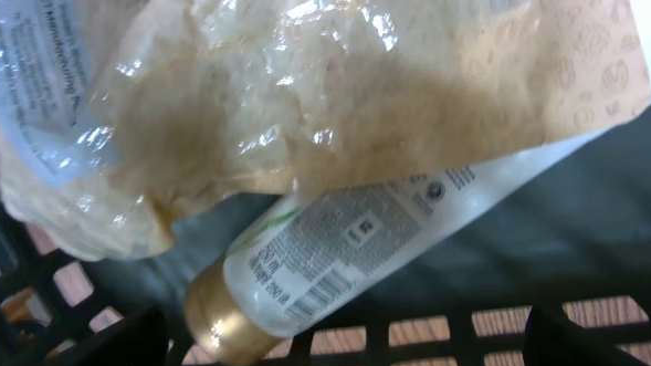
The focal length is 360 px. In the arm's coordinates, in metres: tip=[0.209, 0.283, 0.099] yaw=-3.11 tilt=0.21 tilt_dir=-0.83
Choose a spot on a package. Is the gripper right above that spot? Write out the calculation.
Package: at (261, 95)
Where the gripper would land: (352, 257)
Gap right in the image ≈ -0.033 m
Gap up in the image ≈ 0.058 m
Image right, in the arm's axes = (cos(yaw), sin(yaw)) = (cos(-3.11), sin(-3.11)) = (-1.000, -0.032)
Image up, in the arm's axes = (-sin(yaw), cos(yaw)) = (0.032, -1.000)
Move = gap right × image right + gap up × image up = -0.033 × (-1.000, -0.032) + 0.058 × (0.032, -1.000) = (0.035, -0.057) m
Target = tip + move = (0.209, 0.283) + (0.035, -0.057) = (0.244, 0.226) m
Distance to move = √(0.035² + (-0.057)²) = 0.067 m
Lined up (within 0.02 m)? 0.067 ≥ 0.02, so no
